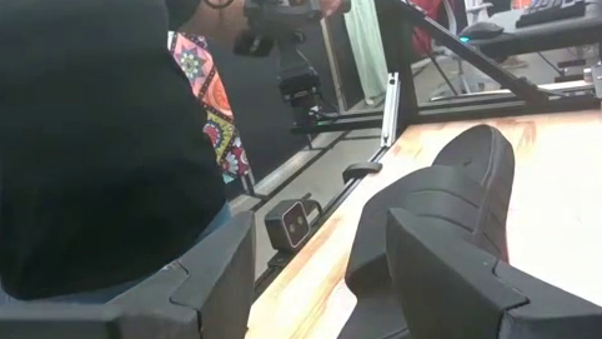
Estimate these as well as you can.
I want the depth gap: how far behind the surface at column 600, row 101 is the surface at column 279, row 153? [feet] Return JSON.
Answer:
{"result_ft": 8.7}
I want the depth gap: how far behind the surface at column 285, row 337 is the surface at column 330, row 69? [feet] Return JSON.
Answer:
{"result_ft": 10.2}
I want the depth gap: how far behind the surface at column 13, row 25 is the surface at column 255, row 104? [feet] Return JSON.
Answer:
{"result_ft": 8.7}
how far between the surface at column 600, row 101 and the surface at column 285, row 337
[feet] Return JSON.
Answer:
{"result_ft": 2.0}
